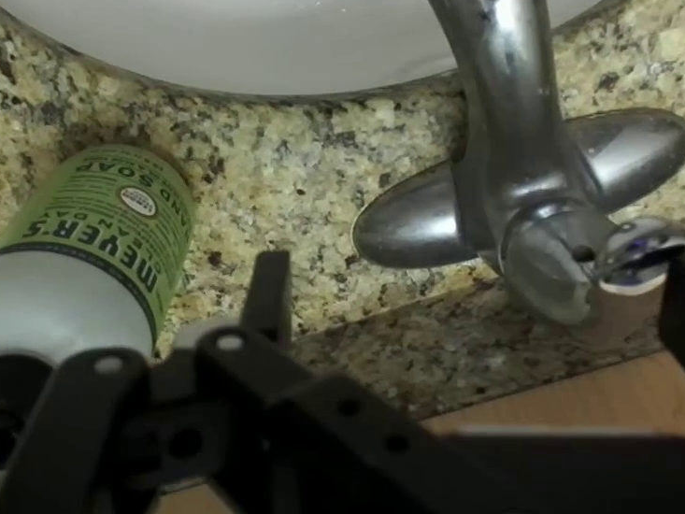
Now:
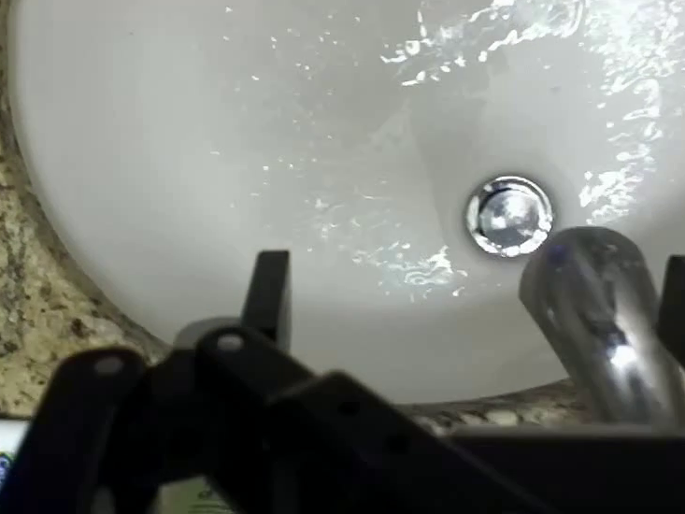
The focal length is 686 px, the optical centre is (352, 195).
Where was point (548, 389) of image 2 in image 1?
[428, 79]
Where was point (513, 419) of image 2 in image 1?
[391, 105]
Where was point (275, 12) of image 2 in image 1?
out of view
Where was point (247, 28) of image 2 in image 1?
out of view
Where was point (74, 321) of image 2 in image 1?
out of view
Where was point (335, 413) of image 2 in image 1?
on the gripper
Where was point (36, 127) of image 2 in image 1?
out of view
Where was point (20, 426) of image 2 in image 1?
out of view
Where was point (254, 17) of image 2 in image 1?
out of view
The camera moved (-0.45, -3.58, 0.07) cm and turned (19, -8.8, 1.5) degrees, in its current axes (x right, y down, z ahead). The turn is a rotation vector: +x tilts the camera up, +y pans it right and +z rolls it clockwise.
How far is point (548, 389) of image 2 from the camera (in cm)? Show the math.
Same point in image 1: (428, 79)
Lens distortion: small
Without the rotation = (428, 79) rotated by (-19, 8.8, -1.5) degrees = (538, 306)
Shift in y = 306 − 389 = -83 px
Pixels from centre = 306 − 195 = 111 px
Depth = (focal length × move down − pixels from centre × move ahead) ÷ shift = (686 × (-3.58) − 111 × 0.07) ÷ (-83) = (-2455.88 − 7.77) ÷ (-83) = -2463.65 ÷ (-83) = 29.7 cm
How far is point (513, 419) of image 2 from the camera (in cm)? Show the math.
Same point in image 1: (391, 105)
Lens distortion: small
Without the rotation = (391, 105) rotated by (-19, 8.8, -1.5) degrees = (501, 333)
Shift in y = 333 − 419 = -86 px
Pixels from centre = 333 − 195 = 138 px
Depth = (focal length × move down − pixels from centre × move ahead) ÷ shift = (686 × (-3.58) − 138 × 0.07) ÷ (-86) = (-2455.88 − 9.66) ÷ (-86) = -2465.54 ÷ (-86) = 28.7 cm
